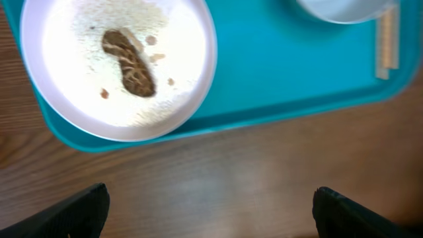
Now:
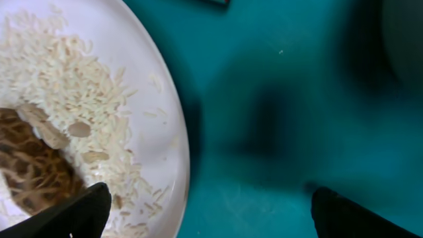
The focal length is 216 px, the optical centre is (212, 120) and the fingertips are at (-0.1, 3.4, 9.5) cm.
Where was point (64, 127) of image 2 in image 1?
[143, 39]
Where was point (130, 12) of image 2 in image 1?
out of view
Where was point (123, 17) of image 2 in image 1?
out of view
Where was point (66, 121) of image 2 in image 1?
[144, 36]
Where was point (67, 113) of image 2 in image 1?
[145, 31]
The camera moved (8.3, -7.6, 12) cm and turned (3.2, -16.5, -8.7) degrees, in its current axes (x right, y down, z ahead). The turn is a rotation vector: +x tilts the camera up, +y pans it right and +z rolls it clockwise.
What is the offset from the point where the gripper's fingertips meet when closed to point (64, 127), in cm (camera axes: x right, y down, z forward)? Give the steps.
Same point in image 1: (143, 39)
Lens distortion: small
Without the rotation = (143, 39) rotated by (-3.2, 16.5, 8.7) degrees = (219, 51)
Shift in x = 219 - 64 = 155 px
Pixels from centre = 219 - 212 = 7 px
Depth = (focal length * move right - pixels from centre * move ahead) / shift = (216 * 8.3 - 7 * 12) / 155 = (1792.8 - 84) / 155 = 1708.8 / 155 = 11.0 cm
Right of the camera ~ -7.7 cm
Down from the camera ~ 0.4 cm
Offset = (right, down, depth) - fingertips = (-7.7, 0.4, 11.0) - (-0.1, 3.4, 9.5) = (-7.6, -3.0, 1.5) cm
Between the fingers? no
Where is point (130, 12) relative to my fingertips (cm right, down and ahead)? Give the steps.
Same point in image 1: out of view, so can't triangulate
Depth ~ 10.1 cm
Right of the camera = (x - centre x) * depth / focal length = (130 - 212) * 10.1 / 216 = -3.8 cm
Down from the camera = (y - centre y) * depth / focal length = (12 - 120) * 10.1 / 216 = -5.0 cm
Offset = (right, down, depth) - fingertips = (-3.8, -5.0, 10.1) - (-0.1, 3.4, 9.5) = (-3.7, -8.4, 0.6) cm
Between the fingers? no
